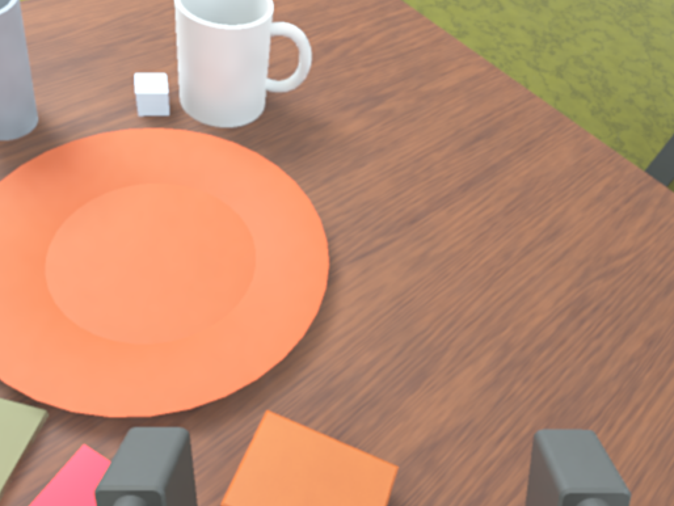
- how far between the plate at pixel 138,272 and the spot at pixel 79,5
Answer in millimeters.
= 341
- how far between the spot at pixel 536,13 and the block at pixel 308,492
Answer in millimeters.
= 2370
- how far between the mug at pixel 228,53 and the cube at pixel 70,505
Answer in millimeters.
= 330
- how far between the spot at pixel 118,311 and the spot at pixel 276,180
Answer in millimeters.
= 158
- how far between the spot at pixel 565,244 and the spot at pixel 388,430
Answer in millimeters.
= 240
